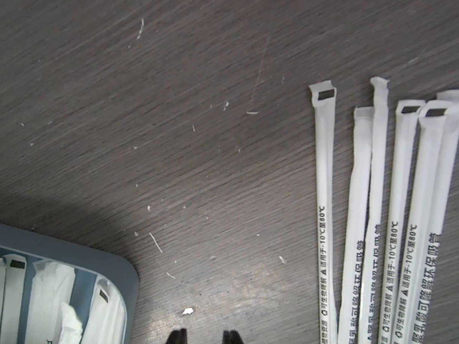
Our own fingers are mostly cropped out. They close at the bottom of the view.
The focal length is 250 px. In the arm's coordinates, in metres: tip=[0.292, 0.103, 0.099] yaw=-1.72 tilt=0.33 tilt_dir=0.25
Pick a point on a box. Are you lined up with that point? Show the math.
Box: pixel (116, 269)
Where the gripper would land: (230, 252)
Gap right in the image ≈ -0.077 m
Gap up in the image ≈ -0.007 m
Image right, in the arm's axes = (cos(yaw), sin(yaw)) = (cos(-1.72), sin(-1.72)) = (-0.149, -0.989)
Image up, in the arm's axes = (-sin(yaw), cos(yaw)) = (0.989, -0.149)
Move = gap right * image right + gap up * image up = -0.077 * (-0.149, -0.989) + (-0.007) * (0.989, -0.149) = (0.005, 0.077) m
New position = tip + move = (0.292, 0.103) + (0.005, 0.077) = (0.297, 0.180) m
Distance to move = sqrt(0.005^2 + 0.077^2) = 0.077 m
Lined up (within 0.02 m)? 0.077 >= 0.02, so no
